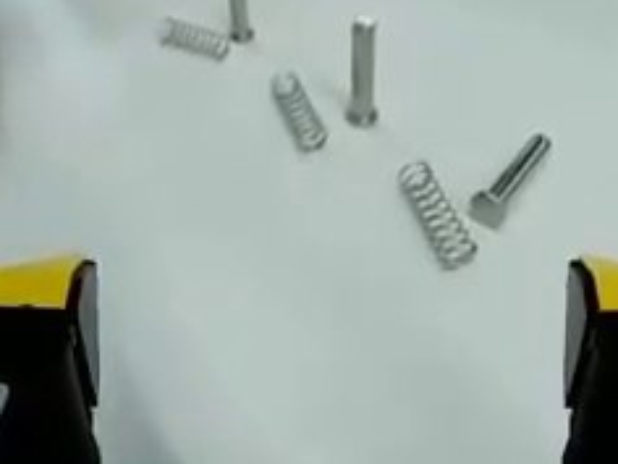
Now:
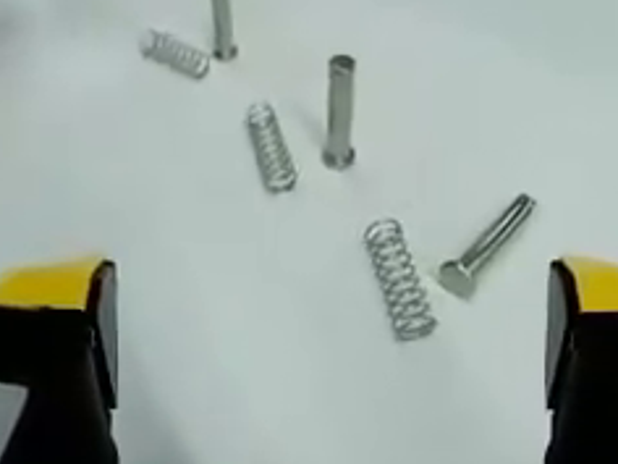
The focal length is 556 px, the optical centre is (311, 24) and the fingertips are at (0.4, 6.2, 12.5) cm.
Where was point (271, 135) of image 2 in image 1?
[297, 100]
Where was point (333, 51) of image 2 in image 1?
[353, 18]
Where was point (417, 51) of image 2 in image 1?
[424, 23]
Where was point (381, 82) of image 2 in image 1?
[395, 52]
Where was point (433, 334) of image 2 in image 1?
[473, 260]
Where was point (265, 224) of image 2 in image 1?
[295, 182]
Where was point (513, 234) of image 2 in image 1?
[536, 164]
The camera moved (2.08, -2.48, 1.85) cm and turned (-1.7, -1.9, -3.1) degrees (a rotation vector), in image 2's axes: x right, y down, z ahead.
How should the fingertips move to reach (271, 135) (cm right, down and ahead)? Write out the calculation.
Match in image 1: (297, 100)
Lens distortion: small
Corrected for the turn = (297, 100) rotated by (1.7, 1.9, 3.1) degrees = (312, 83)
Shift in y = 83 - 135 = -52 px
Pixels from centre = 83 - 24 = 59 px
Depth = (focal length * move down - pixels from centre * move ahead) / shift = (556 * (-2.48) - 59 * 1.85) / (-52) = (-1378.88 - 109.15) / (-52) = -1488.03 / (-52) = 28.6 cm
Right of the camera = (x - centre x) * depth / focal length = (271 - 311) * 28.6 / 556 = -2.1 cm
Down from the camera = (y - centre y) * depth / focal length = (135 - 24) * 28.6 / 556 = 5.7 cm
From the fingertips = (right, down, depth) - fingertips = (-2.1, 5.7, 28.6) - (0.4, 6.2, 12.5) = (-2.5, -0.5, 16.1) cm
Between the fingers? no
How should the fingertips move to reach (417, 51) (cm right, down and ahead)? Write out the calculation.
Match in image 1: (424, 23)
Lens distortion: small
Corrected for the turn = (424, 23) rotated by (1.7, 1.9, 3.1) degrees = (444, 13)
Shift in y = 13 - 51 = -38 px
Pixels from centre = 13 - 24 = -11 px
Depth = (focal length * move down - pixels from centre * move ahead) / shift = (556 * (-2.48) - (-11) * 1.85) / (-38) = (-1378.88 - (-20.35)) / (-38) = -1358.53 / (-38) = 35.8 cm
Right of the camera = (x - centre x) * depth / focal length = (417 - 311) * 35.8 / 556 = 6.8 cm
Down from the camera = (y - centre y) * depth / focal length = (51 - 24) * 35.8 / 556 = 1.7 cm
From the fingertips = (right, down, depth) - fingertips = (6.8, 1.7, 35.8) - (0.4, 6.2, 12.5) = (6.4, -4.5, 23.3) cm
Between the fingers? no
